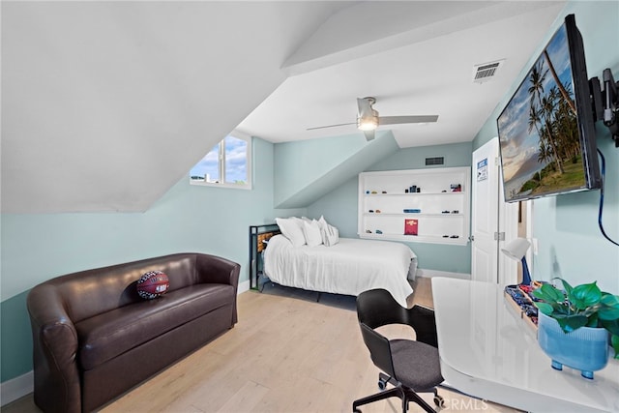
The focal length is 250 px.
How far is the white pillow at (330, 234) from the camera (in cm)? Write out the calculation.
Opposite edges: (327, 223), (327, 246)
True size ≈ 37.8 cm
Apparent size = 246 - 223 = 23 px
Depth = focal length × true size / apparent size = 250 × 37.8 / 23 = 410.9 cm
